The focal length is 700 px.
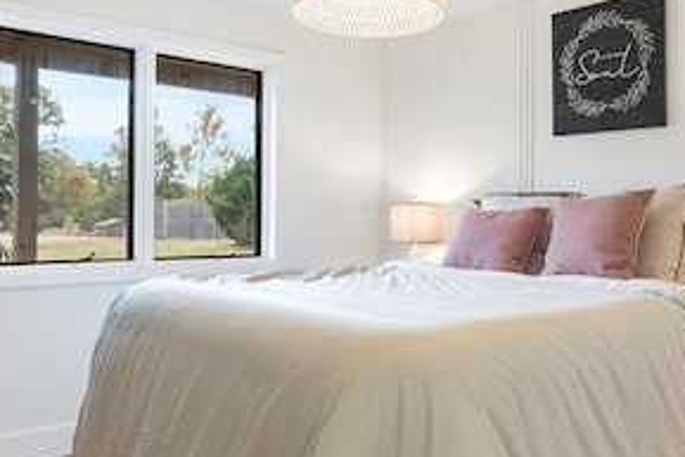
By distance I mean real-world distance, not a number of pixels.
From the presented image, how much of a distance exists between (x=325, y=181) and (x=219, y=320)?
99.2 inches

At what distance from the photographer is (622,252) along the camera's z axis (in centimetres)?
270

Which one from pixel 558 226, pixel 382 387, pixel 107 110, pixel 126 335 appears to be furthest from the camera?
pixel 107 110

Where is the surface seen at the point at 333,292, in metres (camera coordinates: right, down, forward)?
(-0.02, 0.21, 2.38)

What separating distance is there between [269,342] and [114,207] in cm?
231

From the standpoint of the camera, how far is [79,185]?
3692mm

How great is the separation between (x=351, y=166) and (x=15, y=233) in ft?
6.48

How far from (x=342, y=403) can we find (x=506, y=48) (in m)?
2.92

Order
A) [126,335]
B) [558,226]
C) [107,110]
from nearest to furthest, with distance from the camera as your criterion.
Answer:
[126,335], [558,226], [107,110]

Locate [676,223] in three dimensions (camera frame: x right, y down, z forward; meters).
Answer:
(1.36, -0.02, 2.74)

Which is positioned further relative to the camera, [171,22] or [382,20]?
[171,22]

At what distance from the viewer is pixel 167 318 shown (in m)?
2.19

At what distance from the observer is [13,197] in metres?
3.50

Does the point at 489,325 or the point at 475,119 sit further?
the point at 475,119

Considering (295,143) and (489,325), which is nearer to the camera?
(489,325)

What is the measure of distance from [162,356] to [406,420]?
95 cm

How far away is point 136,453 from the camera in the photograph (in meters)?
2.14

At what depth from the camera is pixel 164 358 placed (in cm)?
210

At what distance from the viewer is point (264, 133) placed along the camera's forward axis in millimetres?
4297

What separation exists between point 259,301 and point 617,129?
2114mm

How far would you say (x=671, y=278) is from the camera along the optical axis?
2.68 metres

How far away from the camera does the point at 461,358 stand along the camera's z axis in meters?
1.53

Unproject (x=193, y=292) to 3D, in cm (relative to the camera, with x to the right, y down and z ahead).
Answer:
(-46, 20, 227)
